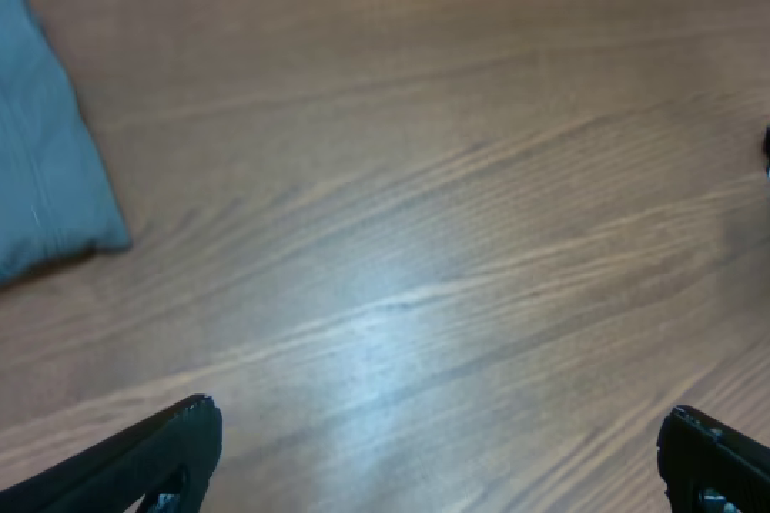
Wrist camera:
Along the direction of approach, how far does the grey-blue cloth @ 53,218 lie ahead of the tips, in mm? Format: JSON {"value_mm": 211}
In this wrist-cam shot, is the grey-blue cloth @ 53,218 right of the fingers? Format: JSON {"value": false}
